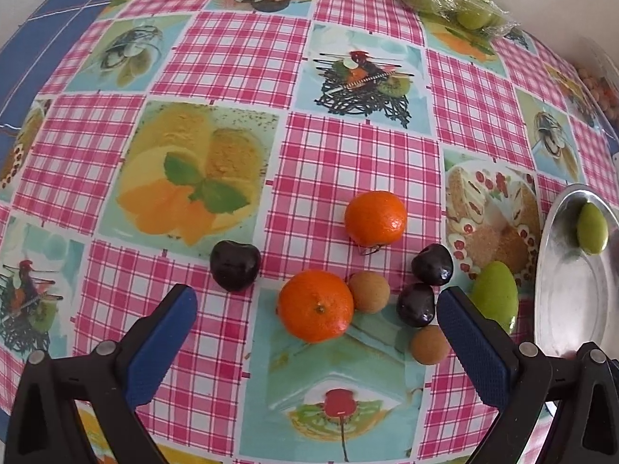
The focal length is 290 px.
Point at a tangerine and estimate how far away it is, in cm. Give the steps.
Location: (315, 302)
Endpoints: (283, 324), (348, 287)
Size in pixels = √((348 − 283)² + (324 − 287)²) = 75 px
Real size ≈ 3.8 cm
Depth = focal length × real size / size in pixels = 290 × 3.8 / 75 = 14.7 cm
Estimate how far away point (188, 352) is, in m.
0.144
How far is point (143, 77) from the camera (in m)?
0.208
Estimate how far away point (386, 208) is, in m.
0.158
